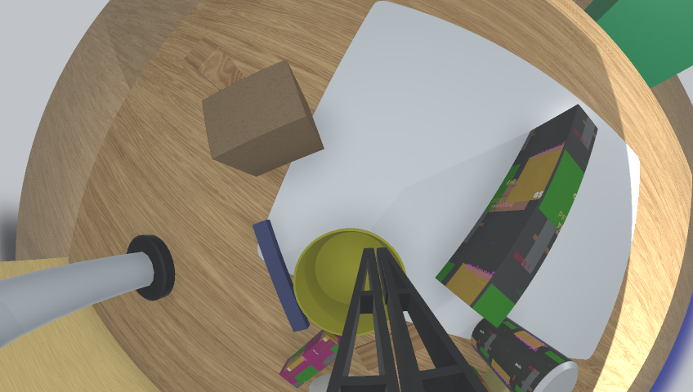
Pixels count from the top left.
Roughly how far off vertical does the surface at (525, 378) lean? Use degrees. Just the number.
0
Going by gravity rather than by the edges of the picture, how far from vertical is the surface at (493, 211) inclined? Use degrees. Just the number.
0
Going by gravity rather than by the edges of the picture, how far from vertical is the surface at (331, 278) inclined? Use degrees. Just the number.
90
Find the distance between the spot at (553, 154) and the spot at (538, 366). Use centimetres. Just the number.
18
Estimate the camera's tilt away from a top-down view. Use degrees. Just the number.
6
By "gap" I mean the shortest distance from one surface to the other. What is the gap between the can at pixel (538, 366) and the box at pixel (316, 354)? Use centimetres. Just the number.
14
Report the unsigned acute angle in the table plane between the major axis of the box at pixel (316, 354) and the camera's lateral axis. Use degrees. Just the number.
47
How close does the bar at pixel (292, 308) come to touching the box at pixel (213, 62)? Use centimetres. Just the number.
15
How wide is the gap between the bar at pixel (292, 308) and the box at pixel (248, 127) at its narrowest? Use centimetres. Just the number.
5
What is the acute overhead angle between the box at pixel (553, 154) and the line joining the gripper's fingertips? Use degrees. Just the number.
49
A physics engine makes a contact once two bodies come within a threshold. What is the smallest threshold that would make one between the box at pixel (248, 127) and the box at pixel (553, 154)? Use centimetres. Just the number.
18
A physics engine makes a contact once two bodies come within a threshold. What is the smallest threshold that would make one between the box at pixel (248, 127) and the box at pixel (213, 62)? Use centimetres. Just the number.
4
